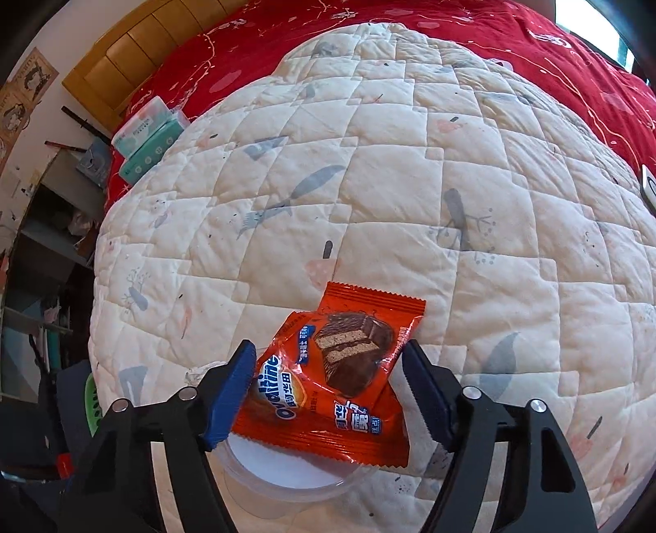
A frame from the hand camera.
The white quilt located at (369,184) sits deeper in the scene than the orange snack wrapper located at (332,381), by 0.08 m.
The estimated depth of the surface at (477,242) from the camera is 0.14 m.
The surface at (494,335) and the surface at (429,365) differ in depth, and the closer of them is the surface at (429,365).
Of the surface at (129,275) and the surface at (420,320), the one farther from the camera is the surface at (129,275).
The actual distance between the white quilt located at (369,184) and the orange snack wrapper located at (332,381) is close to 0.15 m.
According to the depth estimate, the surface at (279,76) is 0.31 m from the camera.
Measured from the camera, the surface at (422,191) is 0.17 m away.
